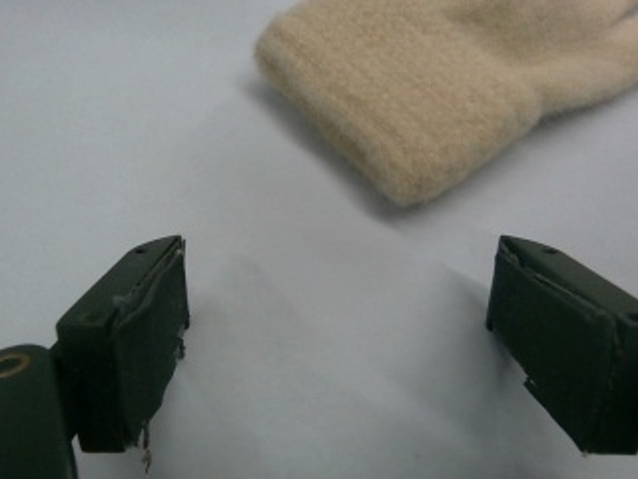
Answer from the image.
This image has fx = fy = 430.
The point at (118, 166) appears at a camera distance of 5.0 inches.
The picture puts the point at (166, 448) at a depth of 3.7 inches.
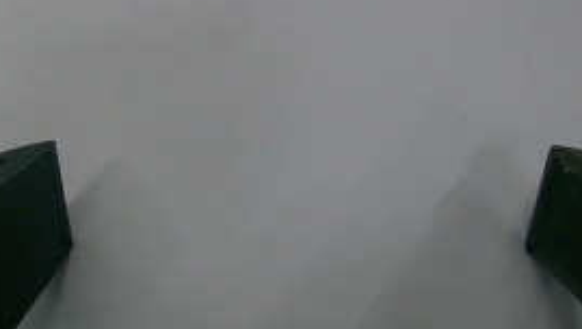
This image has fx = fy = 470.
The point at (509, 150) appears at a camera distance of 4.3 inches.
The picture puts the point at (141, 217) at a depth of 3.7 inches.
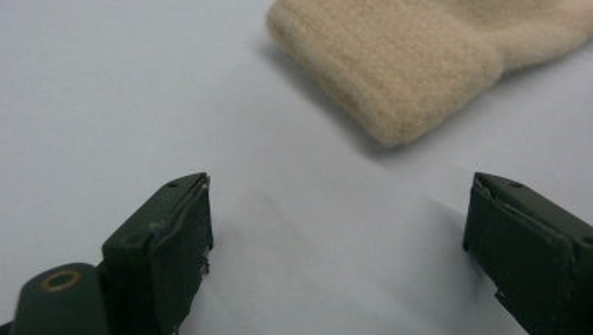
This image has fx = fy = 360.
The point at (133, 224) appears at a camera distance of 2.7 inches.
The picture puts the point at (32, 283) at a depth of 2.4 inches.
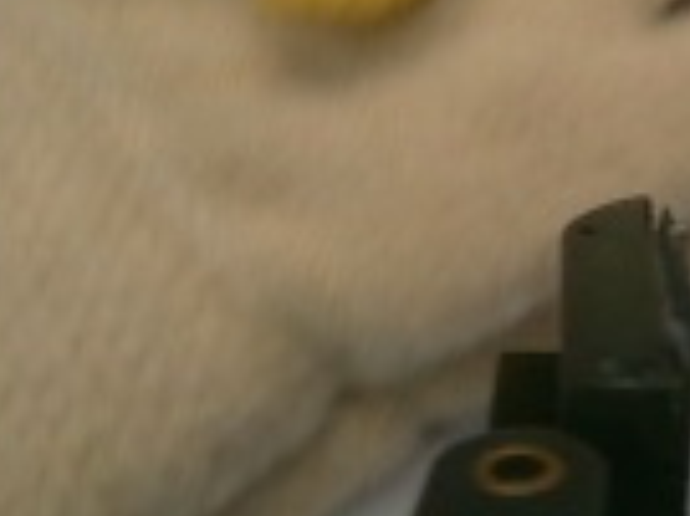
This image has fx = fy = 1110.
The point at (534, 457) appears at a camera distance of 2.8 inches.
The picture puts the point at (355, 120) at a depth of 5.3 inches.
